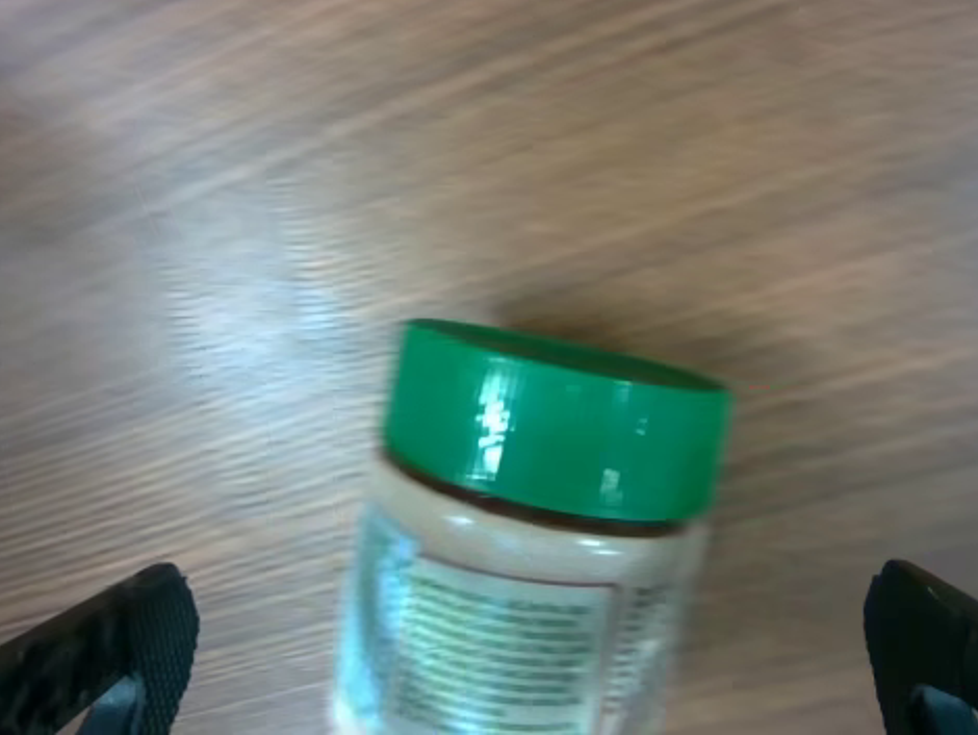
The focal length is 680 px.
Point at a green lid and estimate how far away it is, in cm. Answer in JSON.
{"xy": [571, 429], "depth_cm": 11.6}
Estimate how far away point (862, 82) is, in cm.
15.8
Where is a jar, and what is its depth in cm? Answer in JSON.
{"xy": [539, 488], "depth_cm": 11.6}
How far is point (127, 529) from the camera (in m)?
0.19
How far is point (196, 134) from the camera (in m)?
0.18
